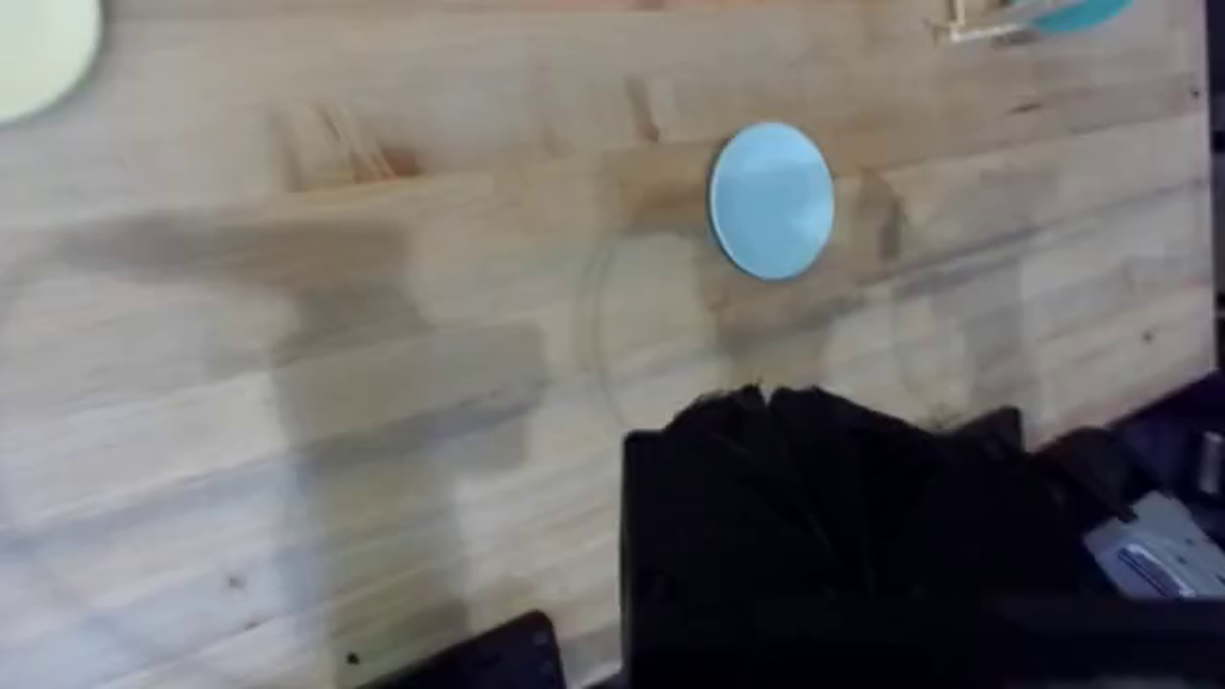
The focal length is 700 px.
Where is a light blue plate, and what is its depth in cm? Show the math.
Position in the image: (772, 180)
Edges: (771, 123), (771, 278)
Size in the image = 278 - 123 = 155 px
Actual size: about 11.3 cm
Distance = focal length * actual size / size in the image = 700 * 11.3 / 155 = 51.0 cm
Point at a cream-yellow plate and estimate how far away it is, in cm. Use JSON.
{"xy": [48, 27], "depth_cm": 32.4}
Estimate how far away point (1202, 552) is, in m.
0.471
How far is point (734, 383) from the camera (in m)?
0.518
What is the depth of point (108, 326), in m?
0.342
